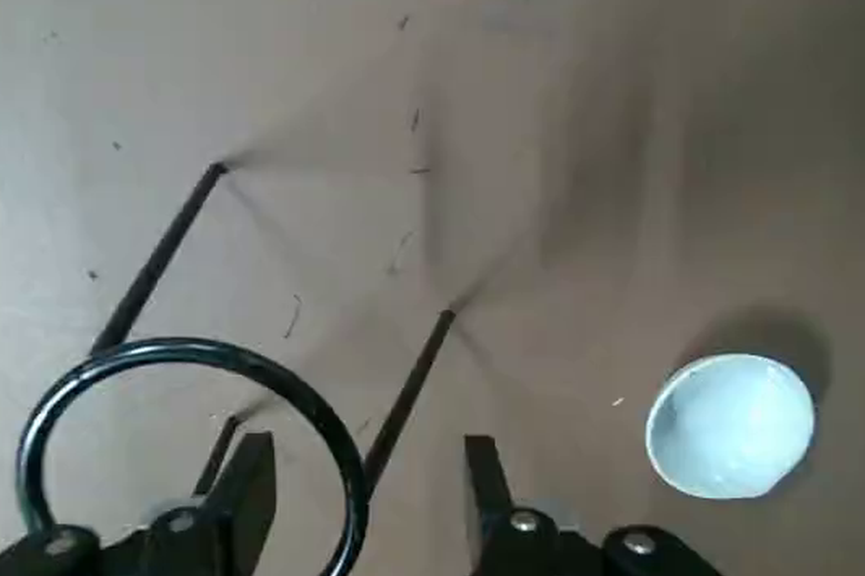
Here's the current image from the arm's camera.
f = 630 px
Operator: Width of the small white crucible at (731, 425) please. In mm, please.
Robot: ~65 mm
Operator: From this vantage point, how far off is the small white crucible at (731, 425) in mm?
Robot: ~267 mm
